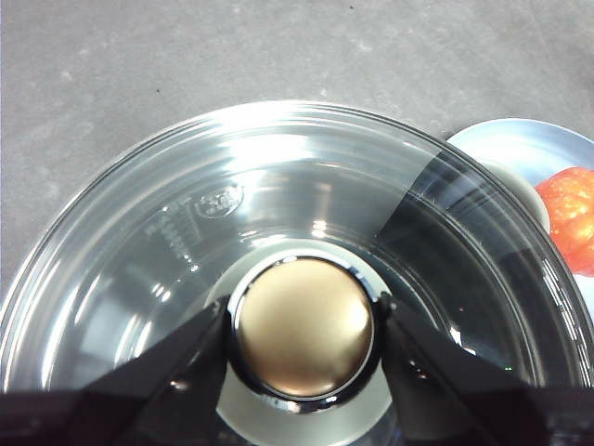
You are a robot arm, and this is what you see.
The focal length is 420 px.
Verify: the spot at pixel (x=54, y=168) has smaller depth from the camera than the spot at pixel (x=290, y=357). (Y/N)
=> N
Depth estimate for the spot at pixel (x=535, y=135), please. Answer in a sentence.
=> Relative to the camera, the spot at pixel (x=535, y=135) sits at a depth of 37.1 cm.
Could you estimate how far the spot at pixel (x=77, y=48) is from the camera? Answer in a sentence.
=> The depth at the spot at pixel (x=77, y=48) is 41.5 cm.
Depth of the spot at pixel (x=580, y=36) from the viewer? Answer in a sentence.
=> Looking through the camera, the spot at pixel (x=580, y=36) is about 45.1 cm away.
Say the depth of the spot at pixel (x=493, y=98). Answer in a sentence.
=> The estimated depth of the spot at pixel (x=493, y=98) from the camera is 40.9 cm.
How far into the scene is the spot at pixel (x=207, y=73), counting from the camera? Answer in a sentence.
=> The spot at pixel (x=207, y=73) sits 40.8 cm from the camera.
